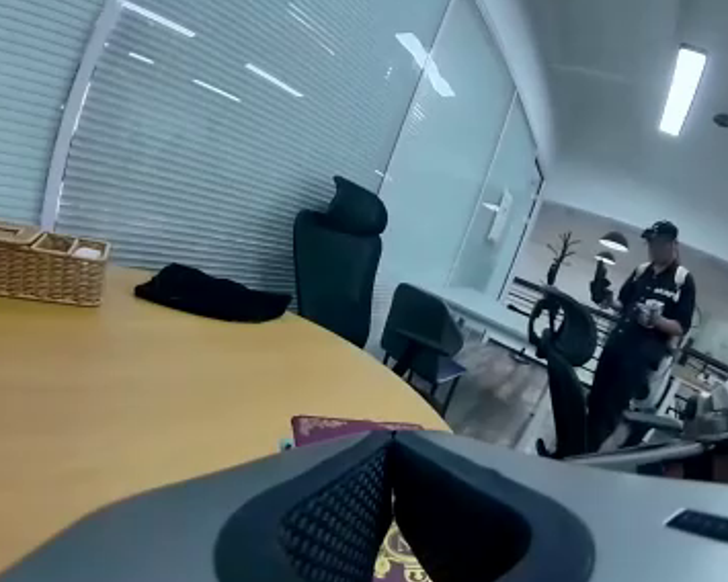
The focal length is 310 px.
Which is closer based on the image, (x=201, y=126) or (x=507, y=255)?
(x=201, y=126)

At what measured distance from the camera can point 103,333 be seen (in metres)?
0.400

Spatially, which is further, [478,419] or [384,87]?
[478,419]

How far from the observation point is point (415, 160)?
1.365 metres

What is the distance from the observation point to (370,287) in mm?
1238

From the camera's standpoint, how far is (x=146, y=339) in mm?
438

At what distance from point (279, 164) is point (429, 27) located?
36.87 inches

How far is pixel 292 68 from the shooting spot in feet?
2.569

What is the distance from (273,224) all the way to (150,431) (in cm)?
78.7

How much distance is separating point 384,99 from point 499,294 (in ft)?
10.040

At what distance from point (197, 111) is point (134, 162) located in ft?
0.661

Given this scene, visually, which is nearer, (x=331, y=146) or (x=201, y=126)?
(x=201, y=126)

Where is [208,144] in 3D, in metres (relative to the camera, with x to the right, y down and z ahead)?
(-0.413, -0.380, 0.724)

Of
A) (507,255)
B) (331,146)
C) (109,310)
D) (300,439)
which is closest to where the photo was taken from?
(300,439)

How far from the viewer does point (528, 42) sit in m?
1.696

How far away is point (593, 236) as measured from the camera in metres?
3.230

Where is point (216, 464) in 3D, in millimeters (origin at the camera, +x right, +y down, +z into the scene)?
(-152, 177, 280)

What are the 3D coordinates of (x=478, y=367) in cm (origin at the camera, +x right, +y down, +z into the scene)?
(117.2, 80.0, 301.4)

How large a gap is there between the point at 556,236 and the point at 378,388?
152.13 inches

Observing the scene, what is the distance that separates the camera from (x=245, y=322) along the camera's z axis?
0.631m

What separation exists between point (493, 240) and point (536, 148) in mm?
1125

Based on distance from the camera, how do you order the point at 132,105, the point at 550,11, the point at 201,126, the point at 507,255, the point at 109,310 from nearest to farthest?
the point at 109,310 → the point at 132,105 → the point at 201,126 → the point at 550,11 → the point at 507,255

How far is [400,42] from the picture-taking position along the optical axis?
1.003 m
